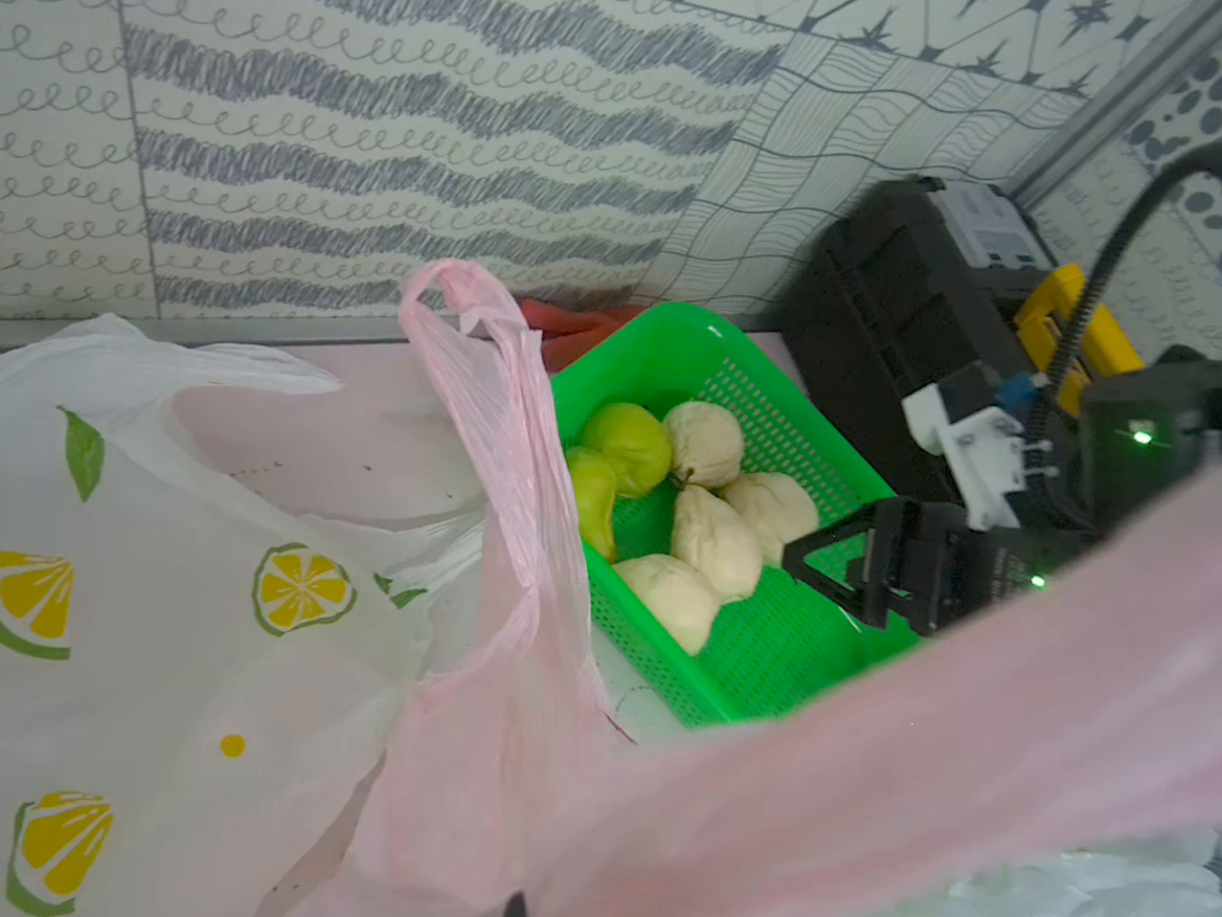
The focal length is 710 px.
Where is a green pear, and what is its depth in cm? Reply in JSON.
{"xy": [625, 431], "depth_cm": 54.0}
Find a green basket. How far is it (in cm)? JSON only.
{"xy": [785, 649], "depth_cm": 59.3}
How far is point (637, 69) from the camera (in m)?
0.471
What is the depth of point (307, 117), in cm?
42.7
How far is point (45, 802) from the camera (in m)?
0.339
